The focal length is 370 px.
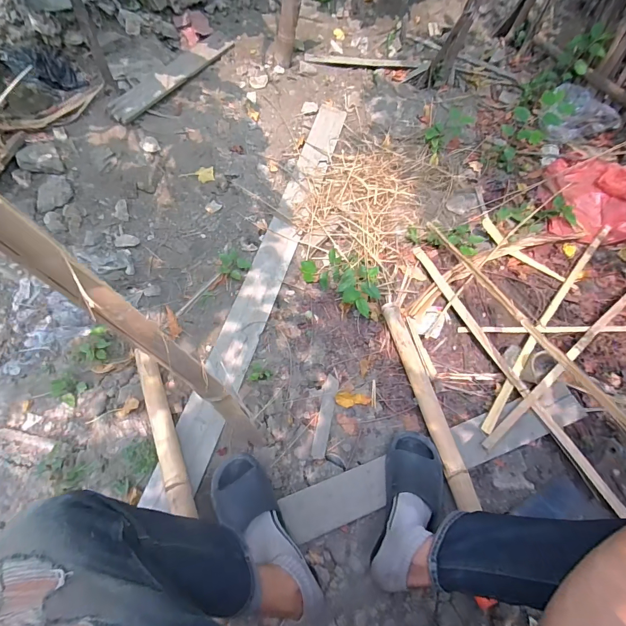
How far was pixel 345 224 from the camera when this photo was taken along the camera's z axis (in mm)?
1174

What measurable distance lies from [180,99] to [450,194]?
1.010 meters

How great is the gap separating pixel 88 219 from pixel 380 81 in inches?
47.28

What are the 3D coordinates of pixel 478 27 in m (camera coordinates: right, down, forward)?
(0.731, -1.260, 1.621)

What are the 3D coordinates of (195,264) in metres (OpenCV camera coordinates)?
(-0.359, -0.147, 1.123)

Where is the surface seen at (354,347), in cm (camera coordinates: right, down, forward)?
(11.5, 9.6, 101.2)

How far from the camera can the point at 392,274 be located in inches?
44.23

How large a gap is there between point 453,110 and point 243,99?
83.4cm

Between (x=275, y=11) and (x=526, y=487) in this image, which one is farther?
(x=275, y=11)

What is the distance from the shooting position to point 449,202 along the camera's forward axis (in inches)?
48.06

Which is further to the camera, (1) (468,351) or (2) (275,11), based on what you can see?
(2) (275,11)

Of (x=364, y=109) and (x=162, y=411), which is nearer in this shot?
(x=162, y=411)

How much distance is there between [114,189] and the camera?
1183 millimetres

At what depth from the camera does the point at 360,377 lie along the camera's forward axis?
0.968 m

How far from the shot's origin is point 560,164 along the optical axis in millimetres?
1320

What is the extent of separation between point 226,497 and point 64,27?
1.594 m

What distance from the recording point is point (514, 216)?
1233mm

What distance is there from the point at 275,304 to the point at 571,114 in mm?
1272

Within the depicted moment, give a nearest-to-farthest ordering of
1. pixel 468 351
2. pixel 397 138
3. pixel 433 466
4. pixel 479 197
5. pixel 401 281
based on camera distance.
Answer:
pixel 433 466 → pixel 468 351 → pixel 401 281 → pixel 479 197 → pixel 397 138

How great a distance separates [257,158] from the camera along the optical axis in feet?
4.259

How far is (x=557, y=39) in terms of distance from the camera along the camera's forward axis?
1.538 meters

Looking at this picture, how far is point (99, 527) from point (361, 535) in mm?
553

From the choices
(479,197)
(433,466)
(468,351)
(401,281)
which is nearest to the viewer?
(433,466)
